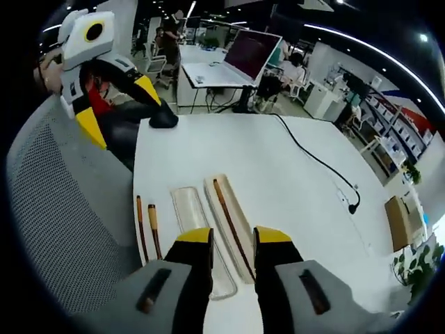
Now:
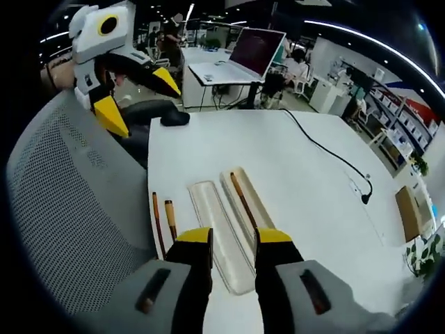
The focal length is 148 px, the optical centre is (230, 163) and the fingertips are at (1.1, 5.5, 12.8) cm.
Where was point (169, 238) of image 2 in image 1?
[151, 241]
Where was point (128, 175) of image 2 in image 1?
[114, 176]
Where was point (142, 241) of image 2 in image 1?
[127, 242]
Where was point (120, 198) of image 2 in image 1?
[106, 200]
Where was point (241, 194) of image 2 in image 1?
[223, 201]
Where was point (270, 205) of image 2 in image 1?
[251, 213]
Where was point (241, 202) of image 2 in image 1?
[222, 210]
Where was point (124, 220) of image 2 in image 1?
[110, 219]
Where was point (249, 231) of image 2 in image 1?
[228, 238]
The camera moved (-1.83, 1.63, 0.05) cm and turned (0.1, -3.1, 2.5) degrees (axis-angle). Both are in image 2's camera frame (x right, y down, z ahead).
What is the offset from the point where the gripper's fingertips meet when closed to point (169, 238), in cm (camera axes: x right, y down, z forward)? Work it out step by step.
Same point in image 1: (151, 241)
Lens distortion: too large to triangulate
Depth by eye ≈ 22.3 cm
Right of the camera ≈ -10.8 cm
Down from the camera ≈ 13.6 cm
Offset = (right, down, depth) - fingertips = (-10.8, 13.6, 22.3) - (1.1, 5.5, 12.8) = (-11.9, 8.1, 9.5) cm
Between the fingers? no
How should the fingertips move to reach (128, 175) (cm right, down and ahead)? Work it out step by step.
Same point in image 1: (114, 176)
Lens distortion: too large to triangulate
Depth by eye ≈ 24.3 cm
Right of the camera ≈ -20.4 cm
Down from the camera ≈ 2.4 cm
Offset = (right, down, depth) - fingertips = (-20.4, 2.4, 24.3) - (1.1, 5.5, 12.8) = (-21.5, -3.1, 11.5) cm
Between the fingers? no
